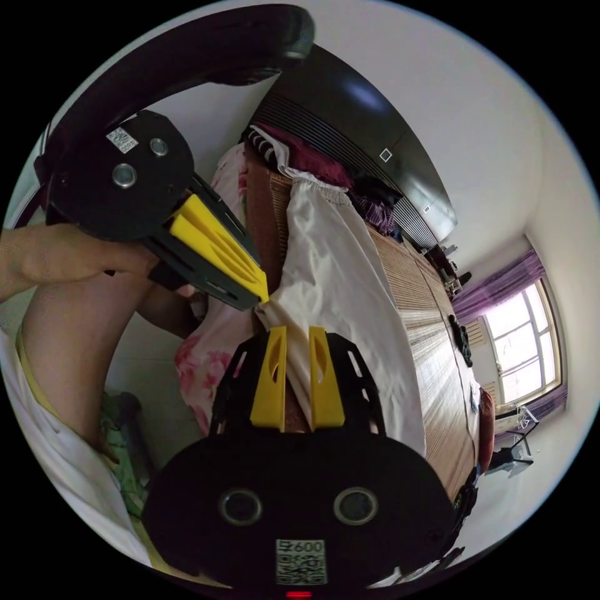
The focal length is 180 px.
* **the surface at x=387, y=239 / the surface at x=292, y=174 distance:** 1044 mm
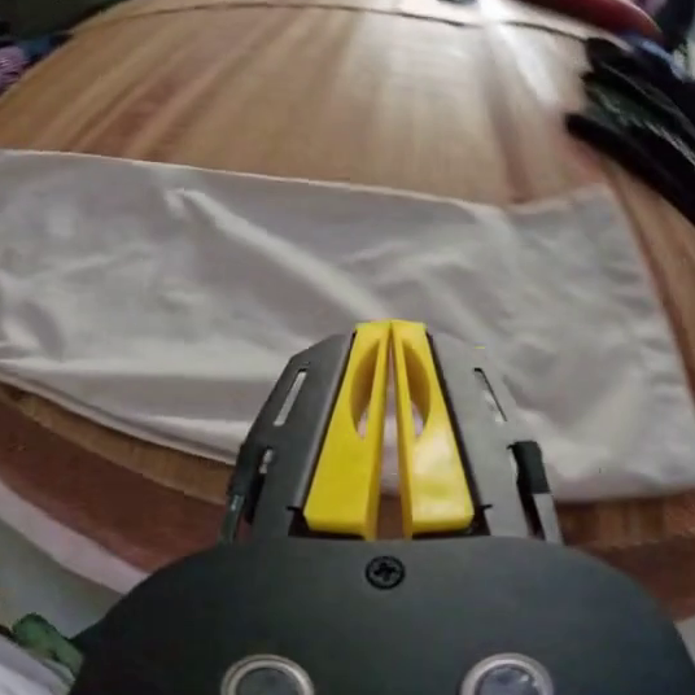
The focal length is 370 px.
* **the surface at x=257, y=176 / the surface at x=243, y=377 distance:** 398 mm
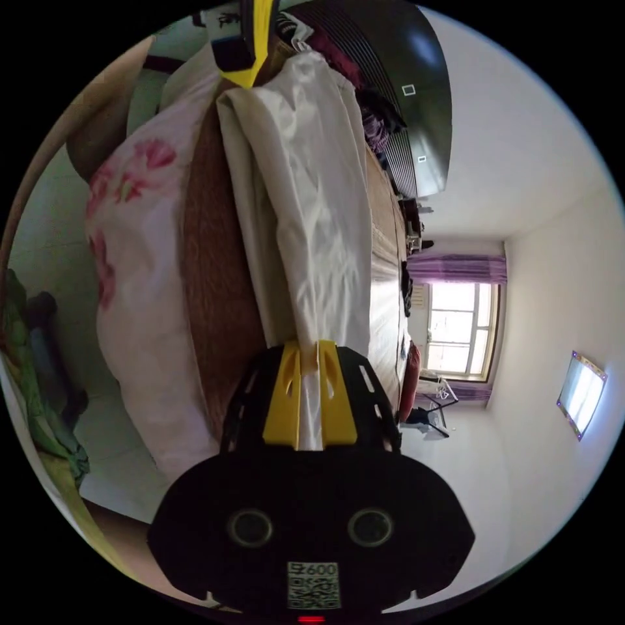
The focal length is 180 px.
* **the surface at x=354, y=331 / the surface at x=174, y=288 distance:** 521 mm
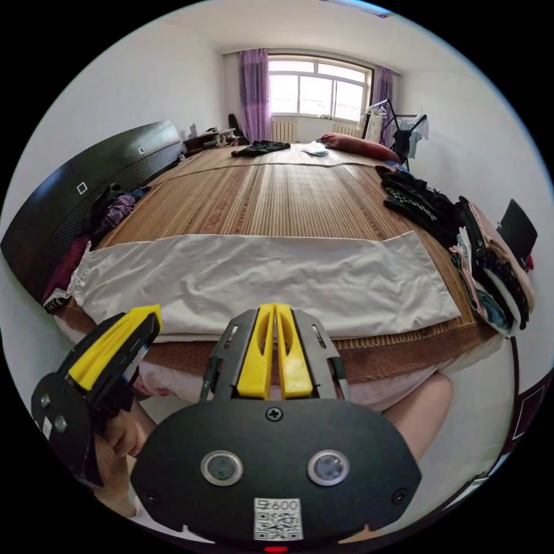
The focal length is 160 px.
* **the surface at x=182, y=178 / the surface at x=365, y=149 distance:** 2699 mm
